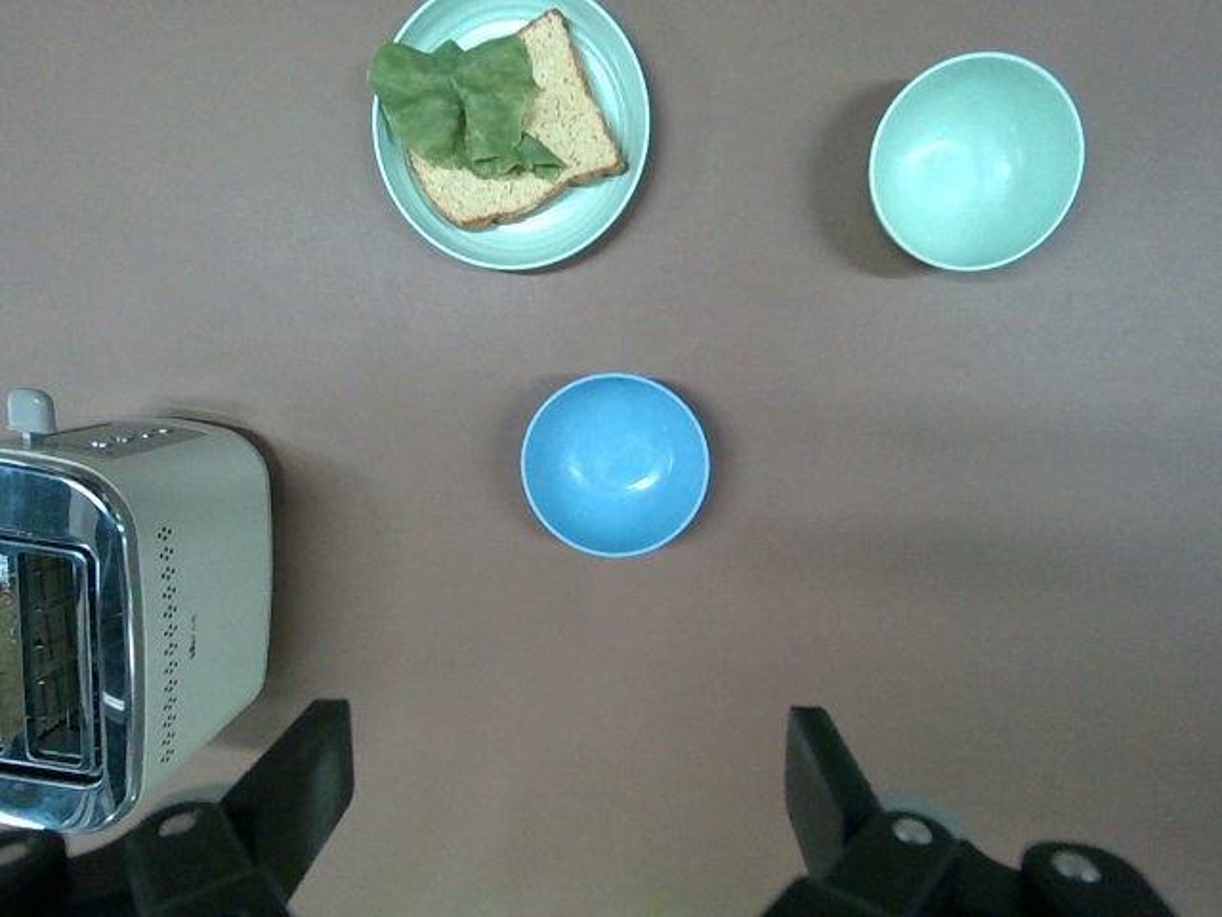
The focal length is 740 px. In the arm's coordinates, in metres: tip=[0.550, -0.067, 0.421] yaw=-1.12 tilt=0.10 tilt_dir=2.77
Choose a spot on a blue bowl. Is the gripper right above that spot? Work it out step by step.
Blue bowl: at (613, 447)
Going straight down, the gripper lands at: (642, 463)
Gap right in the picture ≈ -0.022 m
Gap up in the picture ≈ 0.013 m
Picture right, in the arm's axes = (cos(yaw), sin(yaw)) = (cos(-1.12), sin(-1.12)) = (0.436, -0.900)
Picture up, in the arm's axes = (-sin(yaw), cos(yaw)) = (0.900, 0.436)
Move = gap right × picture right + gap up × picture up = -0.022 × (0.436, -0.900) + 0.013 × (0.900, 0.436) = (0.002, 0.025) m
New position = tip + move = (0.550, -0.067) + (0.002, 0.025) = (0.552, -0.042) m
Distance to move = √(0.002² + 0.025²) = 0.025 m
Lined up (within 0.02 m)? 0.025 ≥ 0.02, so no
